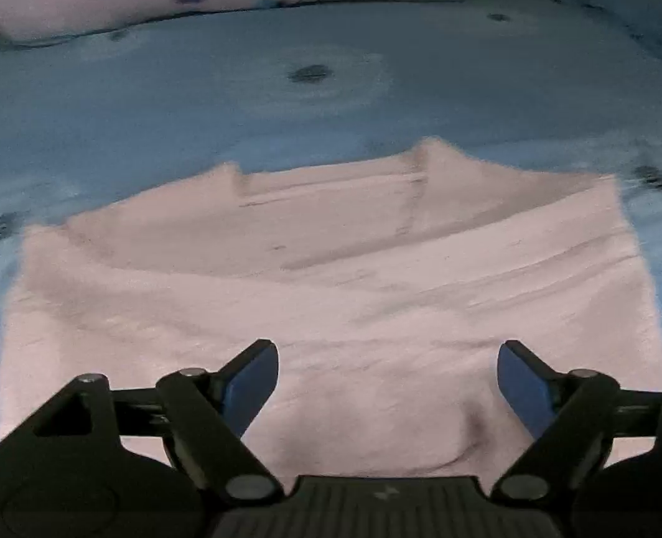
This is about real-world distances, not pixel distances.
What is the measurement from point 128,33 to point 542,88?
59.6 centimetres

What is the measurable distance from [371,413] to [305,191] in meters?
0.18

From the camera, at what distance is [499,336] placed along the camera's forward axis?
25.8 cm

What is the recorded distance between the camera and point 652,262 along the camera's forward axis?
290 millimetres

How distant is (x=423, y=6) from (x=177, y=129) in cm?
46.1

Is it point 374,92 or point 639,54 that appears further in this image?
point 639,54

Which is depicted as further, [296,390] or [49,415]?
[296,390]

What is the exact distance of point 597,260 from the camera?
11.02 inches

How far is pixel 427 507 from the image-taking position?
0.190 feet

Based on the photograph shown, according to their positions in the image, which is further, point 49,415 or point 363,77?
point 363,77

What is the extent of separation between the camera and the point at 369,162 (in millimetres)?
369

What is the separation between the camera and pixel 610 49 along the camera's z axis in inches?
22.01

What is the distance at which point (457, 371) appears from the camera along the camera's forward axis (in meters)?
0.25

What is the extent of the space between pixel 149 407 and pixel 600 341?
9.88 inches

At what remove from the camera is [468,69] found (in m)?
0.51

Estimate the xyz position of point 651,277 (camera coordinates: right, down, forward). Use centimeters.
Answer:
(23.0, 0.9, 28.2)

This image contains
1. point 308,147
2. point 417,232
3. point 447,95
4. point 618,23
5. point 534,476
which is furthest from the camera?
point 618,23

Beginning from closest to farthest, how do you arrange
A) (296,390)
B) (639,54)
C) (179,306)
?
(296,390) < (179,306) < (639,54)

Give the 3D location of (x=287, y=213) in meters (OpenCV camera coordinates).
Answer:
(-0.032, -0.040, 0.337)

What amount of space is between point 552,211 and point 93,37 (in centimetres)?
70.6

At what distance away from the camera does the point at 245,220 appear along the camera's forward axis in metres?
0.33

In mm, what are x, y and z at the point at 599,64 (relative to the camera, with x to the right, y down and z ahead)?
(363, -281, 521)

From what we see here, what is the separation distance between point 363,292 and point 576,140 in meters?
0.28
